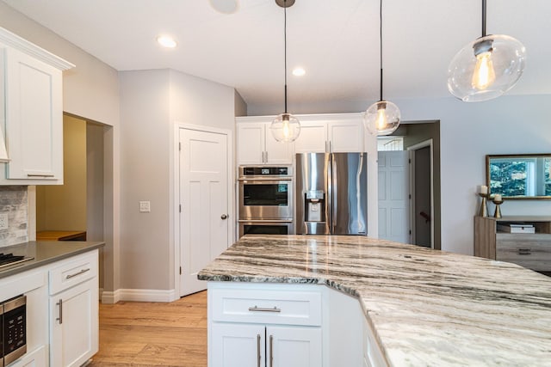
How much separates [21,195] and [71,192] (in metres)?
2.04

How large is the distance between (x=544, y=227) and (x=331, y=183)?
9.56ft

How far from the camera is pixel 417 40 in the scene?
2.36m

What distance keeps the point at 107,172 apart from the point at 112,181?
0.13m

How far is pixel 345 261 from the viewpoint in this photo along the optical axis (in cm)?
144

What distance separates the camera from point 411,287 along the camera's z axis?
105 centimetres

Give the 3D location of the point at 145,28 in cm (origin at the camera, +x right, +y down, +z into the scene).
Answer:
(-109, -130, 217)

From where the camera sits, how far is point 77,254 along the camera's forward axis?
1.71m

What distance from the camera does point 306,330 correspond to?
1.22 m

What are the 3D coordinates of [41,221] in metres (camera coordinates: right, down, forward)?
(-3.39, 0.55, 3.75)

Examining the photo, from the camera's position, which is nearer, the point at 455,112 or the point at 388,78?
the point at 388,78

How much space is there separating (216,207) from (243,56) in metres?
1.80

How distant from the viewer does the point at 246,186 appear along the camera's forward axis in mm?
3529

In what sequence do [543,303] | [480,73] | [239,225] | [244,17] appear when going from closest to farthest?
[543,303]
[480,73]
[244,17]
[239,225]

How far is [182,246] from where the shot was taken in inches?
119

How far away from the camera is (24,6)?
6.17 ft

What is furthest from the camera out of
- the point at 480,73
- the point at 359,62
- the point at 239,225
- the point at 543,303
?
the point at 239,225

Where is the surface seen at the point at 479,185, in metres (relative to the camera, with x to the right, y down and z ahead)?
(3.01, 0.03, 3.82)

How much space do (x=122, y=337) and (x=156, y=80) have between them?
2.61 m

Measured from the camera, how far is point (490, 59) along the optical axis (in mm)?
1122

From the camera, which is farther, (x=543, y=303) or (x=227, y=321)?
(x=227, y=321)

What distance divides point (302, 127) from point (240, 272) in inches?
106

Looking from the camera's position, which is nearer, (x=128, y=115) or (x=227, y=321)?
(x=227, y=321)
